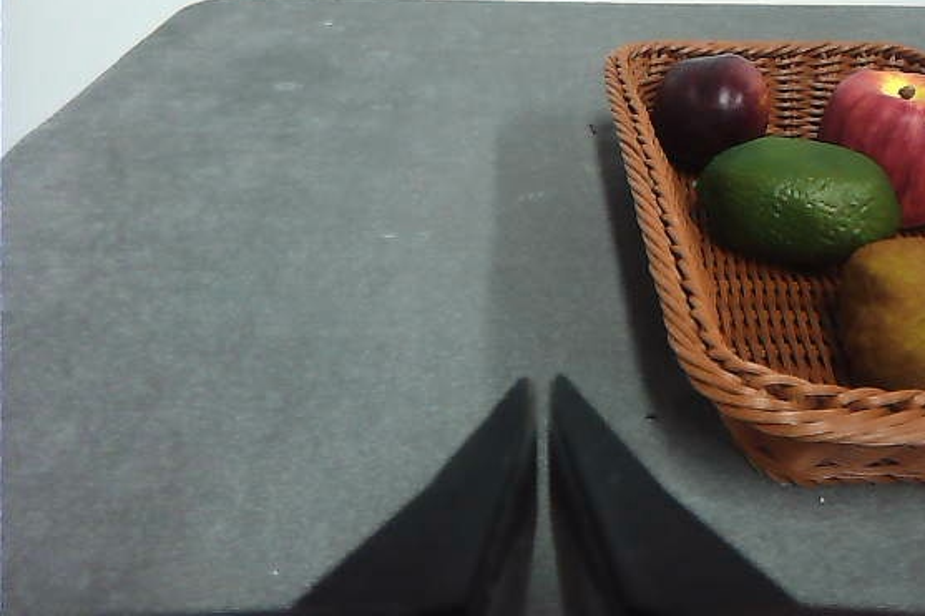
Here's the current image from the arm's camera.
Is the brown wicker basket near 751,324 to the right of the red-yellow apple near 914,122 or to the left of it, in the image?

left

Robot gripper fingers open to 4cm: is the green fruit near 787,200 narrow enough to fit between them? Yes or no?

no

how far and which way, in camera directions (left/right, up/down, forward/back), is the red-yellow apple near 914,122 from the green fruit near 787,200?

right: 6.1cm; up: 3.5cm; forward: 1.7cm

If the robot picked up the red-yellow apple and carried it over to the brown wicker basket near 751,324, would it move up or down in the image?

down

